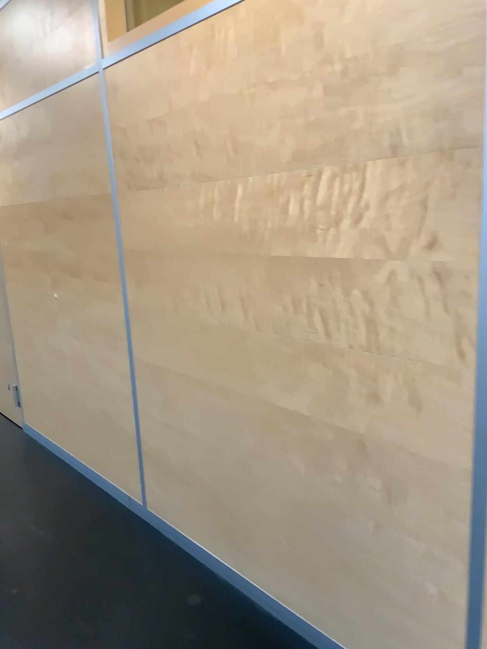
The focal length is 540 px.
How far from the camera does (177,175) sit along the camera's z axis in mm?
1964

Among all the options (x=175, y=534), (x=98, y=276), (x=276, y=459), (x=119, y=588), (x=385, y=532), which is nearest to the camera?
(x=385, y=532)

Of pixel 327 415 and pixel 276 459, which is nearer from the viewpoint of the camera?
pixel 327 415

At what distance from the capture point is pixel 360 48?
1305 mm

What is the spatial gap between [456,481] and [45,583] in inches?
67.9

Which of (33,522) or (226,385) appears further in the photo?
(33,522)

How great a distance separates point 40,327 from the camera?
3350 mm

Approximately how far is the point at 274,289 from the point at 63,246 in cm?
159

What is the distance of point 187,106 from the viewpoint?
185cm

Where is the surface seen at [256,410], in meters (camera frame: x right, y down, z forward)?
(0.05, 0.32, 1.86)

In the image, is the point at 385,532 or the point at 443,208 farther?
the point at 385,532

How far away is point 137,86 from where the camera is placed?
2070mm

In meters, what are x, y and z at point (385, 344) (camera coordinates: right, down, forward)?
(0.37, 0.07, 1.40)

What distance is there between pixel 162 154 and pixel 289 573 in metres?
1.57

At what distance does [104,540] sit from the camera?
96.9 inches

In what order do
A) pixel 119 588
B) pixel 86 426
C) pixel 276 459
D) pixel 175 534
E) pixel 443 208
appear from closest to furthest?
pixel 443 208, pixel 276 459, pixel 119 588, pixel 175 534, pixel 86 426

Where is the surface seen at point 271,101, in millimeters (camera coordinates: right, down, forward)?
(84, -624, 1557)

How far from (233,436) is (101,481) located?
4.32ft

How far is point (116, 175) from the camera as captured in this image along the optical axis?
7.51ft

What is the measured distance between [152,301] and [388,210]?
1197 mm

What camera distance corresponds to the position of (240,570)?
6.90 ft

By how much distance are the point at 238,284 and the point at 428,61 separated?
88cm

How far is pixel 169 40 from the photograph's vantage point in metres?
1.88
